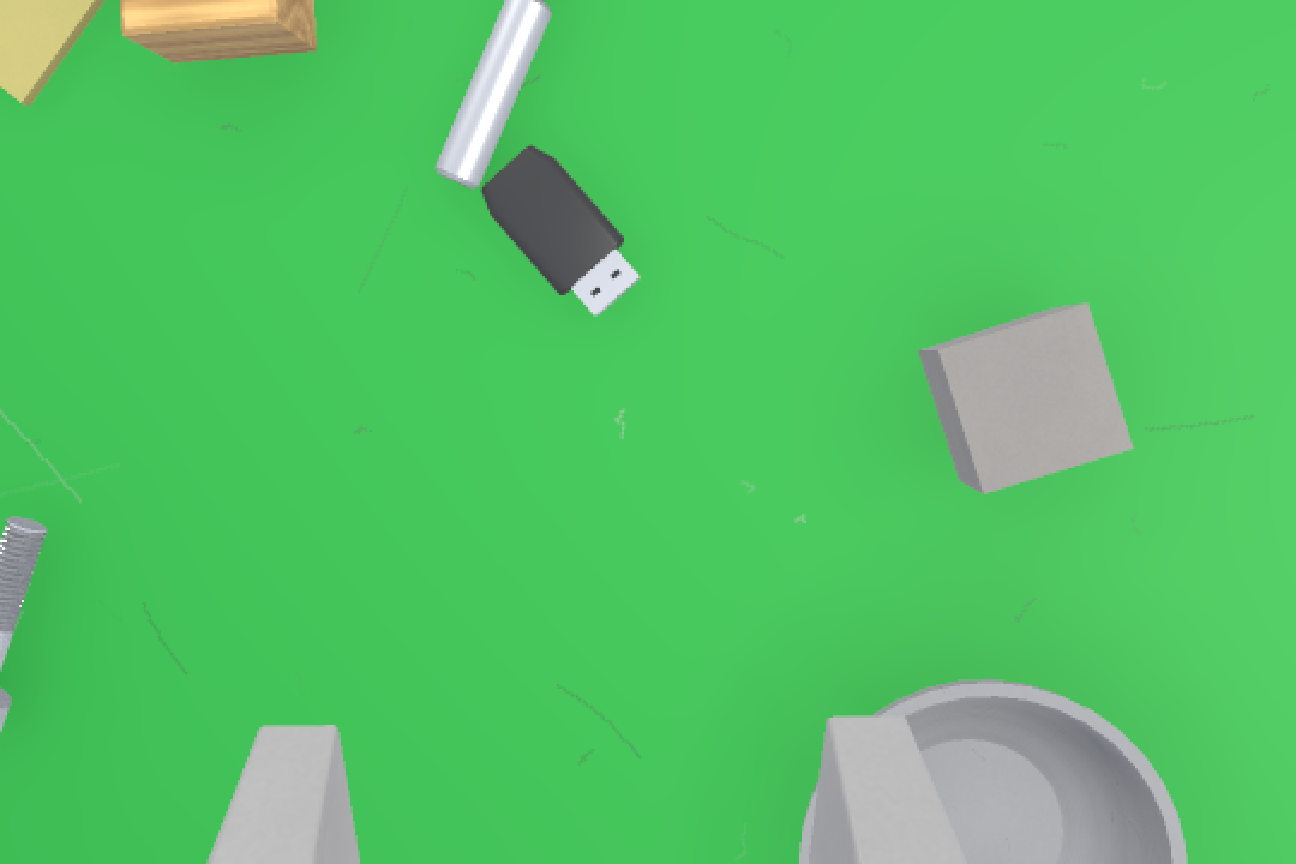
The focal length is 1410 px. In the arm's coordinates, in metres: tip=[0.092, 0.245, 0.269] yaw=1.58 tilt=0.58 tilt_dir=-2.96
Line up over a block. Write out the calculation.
Block: pixel (1026, 399)
Going straight down, the gripper lands at: (670, 535)
Gap right in the picture ≈ 0.076 m
Gap up in the picture ≈ 0.032 m
Picture right, in the arm's axes = (cos(yaw), sin(yaw)) = (cos(1.58), sin(1.58)) = (-0.009, 1.000)
Picture up, in the arm's axes = (-sin(yaw), cos(yaw)) = (-1.000, -0.009)
Move = gap right * picture right + gap up * picture up = 0.076 * (-0.009, 1.000) + 0.032 * (-1.000, -0.009) = (-0.033, 0.076) m
Target = tip + move = (0.092, 0.245) + (-0.033, 0.076) = (0.059, 0.321) m
Distance to move = sqrt((-0.033)^2 + 0.076^2) = 0.083 m
Lined up before the move (within 0.02 m)? 0.083 >= 0.02, so no
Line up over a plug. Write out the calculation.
Plug: pixel (560, 229)
Going straight down, the gripper lands at: (670, 535)
Gap right in the picture ≈ -0.025 m
Gap up in the picture ≈ 0.072 m
Picture right, in the arm's axes = (cos(yaw), sin(yaw)) = (cos(1.58), sin(1.58)) = (-0.009, 1.000)
Picture up, in the arm's axes = (-sin(yaw), cos(yaw)) = (-1.000, -0.009)
Move = gap right * picture right + gap up * picture up = -0.025 * (-0.009, 1.000) + 0.072 * (-1.000, -0.009) = (-0.072, -0.026) m
Target = tip + move = (0.092, 0.245) + (-0.072, -0.026) = (0.020, 0.219) m
Distance to move = sqrt((-0.072)^2 + (-0.026)^2) = 0.077 m
Lined up before the move (within 0.02 m)? 0.077 >= 0.02, so no
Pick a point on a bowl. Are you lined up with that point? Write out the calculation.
Bowl: pixel (1035, 778)
Going straight down, the gripper lands at: (670, 535)
Gap right in the picture ≈ 0.084 m
Gap up in the picture ≈ -0.057 m
Picture right, in the arm's axes = (cos(yaw), sin(yaw)) = (cos(1.58), sin(1.58)) = (-0.009, 1.000)
Picture up, in the arm's axes = (-sin(yaw), cos(yaw)) = (-1.000, -0.009)
Move = gap right * picture right + gap up * picture up = 0.084 * (-0.009, 1.000) + (-0.057) * (-1.000, -0.009) = (0.056, 0.085) m
Target = tip + move = (0.092, 0.245) + (0.056, 0.085) = (0.148, 0.330) m
Distance to move = sqrt(0.056^2 + 0.085^2) = 0.102 m
Lined up (within 0.02 m)? 0.102 >= 0.02, so no
